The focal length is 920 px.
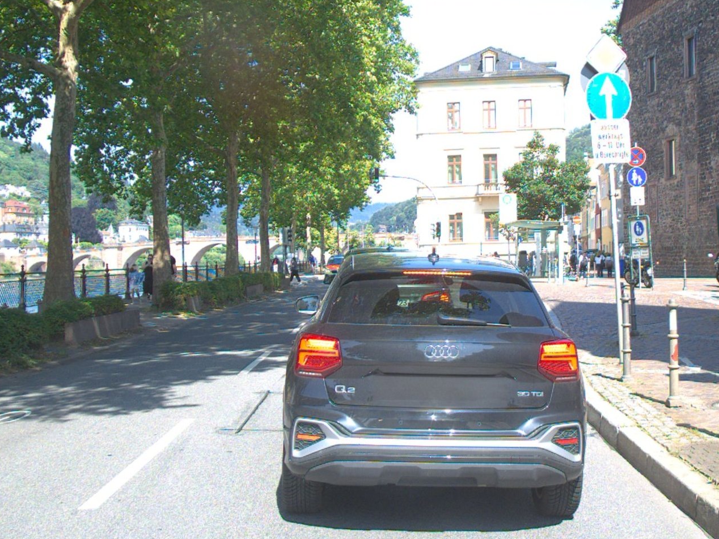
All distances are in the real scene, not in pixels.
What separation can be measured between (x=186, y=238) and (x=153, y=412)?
34.3 metres

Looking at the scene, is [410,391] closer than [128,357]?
Yes

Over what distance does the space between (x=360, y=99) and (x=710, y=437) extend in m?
28.6

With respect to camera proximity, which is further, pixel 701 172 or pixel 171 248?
pixel 701 172

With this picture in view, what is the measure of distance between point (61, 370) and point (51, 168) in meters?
6.45

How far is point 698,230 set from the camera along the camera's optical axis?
44777mm

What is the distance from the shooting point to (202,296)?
1119 inches

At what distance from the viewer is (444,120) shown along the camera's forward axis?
68800mm

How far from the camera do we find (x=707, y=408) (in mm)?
7693

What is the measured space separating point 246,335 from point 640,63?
1605 inches

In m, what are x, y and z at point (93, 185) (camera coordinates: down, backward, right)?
(-3.33, -38.66, -11.01)

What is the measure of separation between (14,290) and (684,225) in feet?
111

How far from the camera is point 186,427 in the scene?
823 cm

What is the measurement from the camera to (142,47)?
73.6ft

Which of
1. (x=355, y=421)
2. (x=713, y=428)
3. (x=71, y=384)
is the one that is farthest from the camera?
(x=71, y=384)

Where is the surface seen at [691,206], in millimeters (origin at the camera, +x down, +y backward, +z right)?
(-3047, -45578, 16840)

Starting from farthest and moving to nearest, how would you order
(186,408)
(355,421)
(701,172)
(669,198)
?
(669,198)
(701,172)
(186,408)
(355,421)

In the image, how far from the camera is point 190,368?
12900 mm

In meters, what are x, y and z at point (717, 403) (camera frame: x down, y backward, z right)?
(1.13, -7.92, 3.15)

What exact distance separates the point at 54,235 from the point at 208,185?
30.9 metres

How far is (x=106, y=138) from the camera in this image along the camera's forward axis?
3336 centimetres

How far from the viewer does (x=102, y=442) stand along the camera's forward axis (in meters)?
7.76

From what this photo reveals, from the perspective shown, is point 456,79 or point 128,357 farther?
point 456,79
